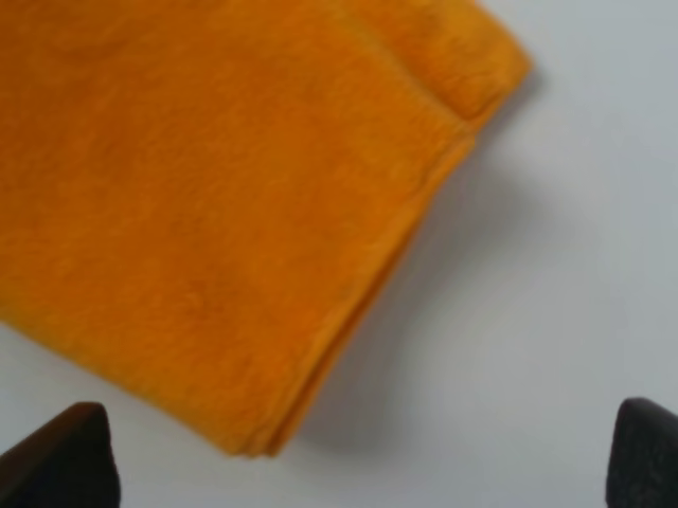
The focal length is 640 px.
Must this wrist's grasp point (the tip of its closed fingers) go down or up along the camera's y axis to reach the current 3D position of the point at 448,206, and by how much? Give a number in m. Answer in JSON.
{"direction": "up", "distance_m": 0.049}

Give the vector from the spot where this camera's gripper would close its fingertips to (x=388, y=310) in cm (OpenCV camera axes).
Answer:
(1.5, -0.9, 12.7)

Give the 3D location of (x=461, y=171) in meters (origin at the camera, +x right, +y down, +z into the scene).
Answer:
(0.047, -0.032, 0.252)

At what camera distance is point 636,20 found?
0.256 metres

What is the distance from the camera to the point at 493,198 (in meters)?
0.254

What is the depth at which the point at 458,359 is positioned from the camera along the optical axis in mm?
251

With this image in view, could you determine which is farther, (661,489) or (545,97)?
(545,97)

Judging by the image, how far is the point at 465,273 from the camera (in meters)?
0.252

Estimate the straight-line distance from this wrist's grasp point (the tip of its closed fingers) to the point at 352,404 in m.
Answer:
0.127

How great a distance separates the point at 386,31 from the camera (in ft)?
0.782

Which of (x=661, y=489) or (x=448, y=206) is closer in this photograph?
(x=661, y=489)

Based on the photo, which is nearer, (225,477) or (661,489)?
(661,489)

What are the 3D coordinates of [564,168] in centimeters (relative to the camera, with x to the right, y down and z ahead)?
(8.9, -3.5, 26.0)

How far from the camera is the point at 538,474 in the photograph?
0.829 ft

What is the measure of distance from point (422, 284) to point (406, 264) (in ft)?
0.033

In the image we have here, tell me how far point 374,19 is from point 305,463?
0.166 metres

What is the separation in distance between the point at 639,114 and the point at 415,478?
17.0 centimetres

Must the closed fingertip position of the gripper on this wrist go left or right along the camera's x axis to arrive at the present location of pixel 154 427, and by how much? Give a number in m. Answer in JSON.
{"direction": "left", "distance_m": 0.070}

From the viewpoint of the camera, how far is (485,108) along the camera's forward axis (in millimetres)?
242

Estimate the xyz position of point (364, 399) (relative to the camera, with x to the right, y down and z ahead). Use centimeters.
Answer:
(0.9, 5.5, 24.5)

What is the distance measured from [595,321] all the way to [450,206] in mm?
75

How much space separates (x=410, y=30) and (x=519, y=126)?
0.191 ft

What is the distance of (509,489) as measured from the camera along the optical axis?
0.251 metres

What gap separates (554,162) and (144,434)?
0.616 feet

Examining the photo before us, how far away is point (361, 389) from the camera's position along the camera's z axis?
24.5 cm
